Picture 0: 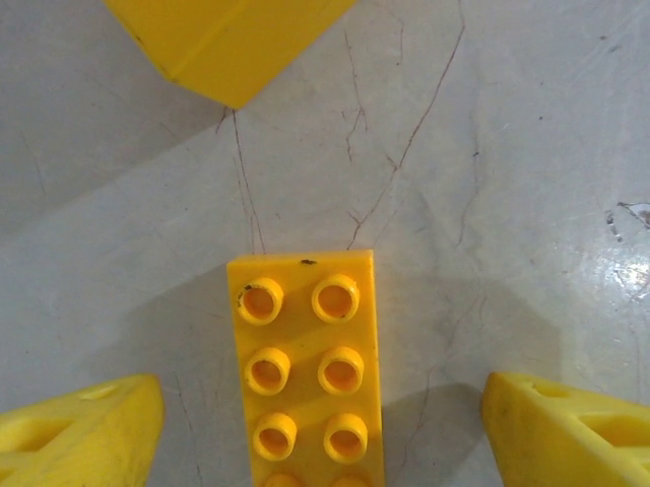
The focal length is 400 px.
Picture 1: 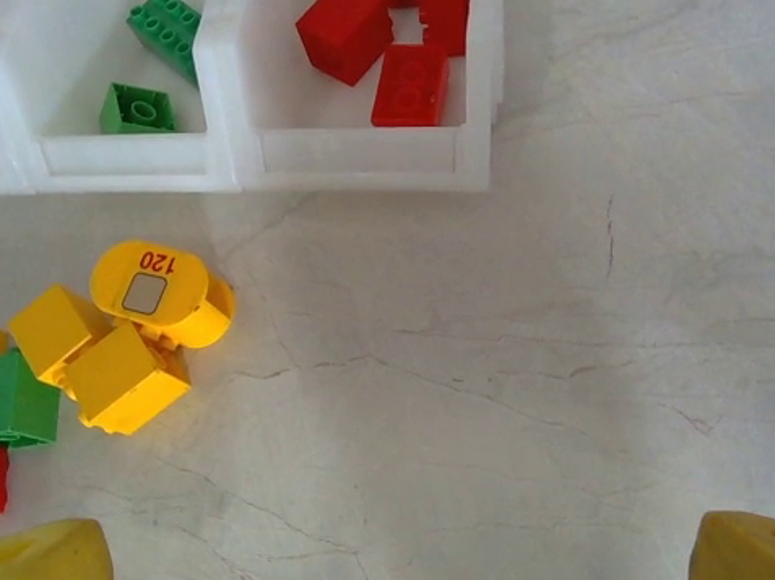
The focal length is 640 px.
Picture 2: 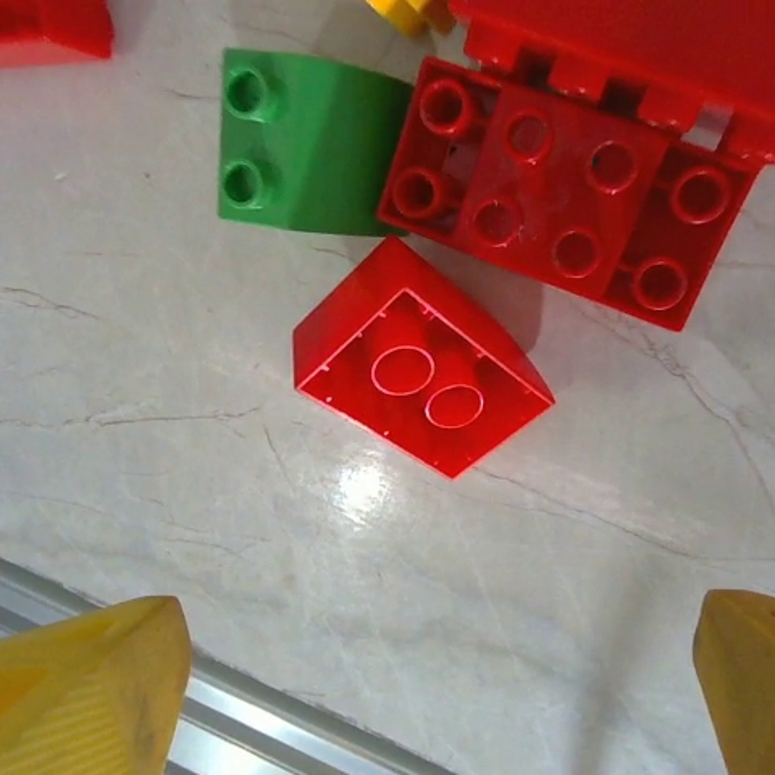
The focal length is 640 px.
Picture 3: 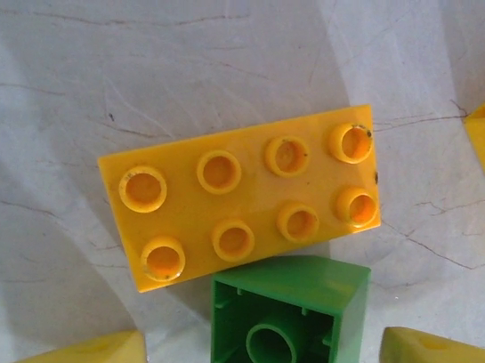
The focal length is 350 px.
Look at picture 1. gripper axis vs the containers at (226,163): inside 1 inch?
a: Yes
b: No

b

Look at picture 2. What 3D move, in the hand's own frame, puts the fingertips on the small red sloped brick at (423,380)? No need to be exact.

0 inches left, 1 inch up, 2 inches forward

